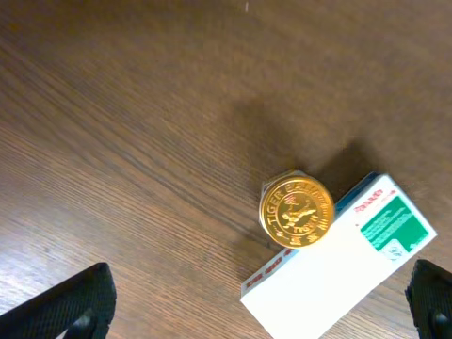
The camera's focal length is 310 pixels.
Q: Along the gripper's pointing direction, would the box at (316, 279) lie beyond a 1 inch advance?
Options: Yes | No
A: Yes
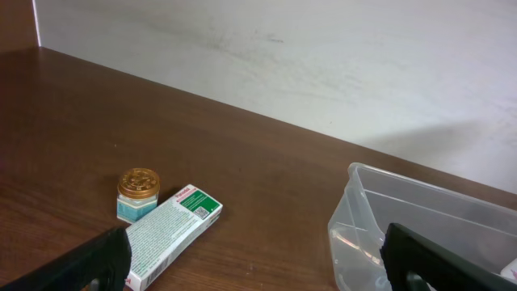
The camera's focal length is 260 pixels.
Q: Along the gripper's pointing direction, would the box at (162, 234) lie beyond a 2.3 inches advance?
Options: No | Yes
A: Yes
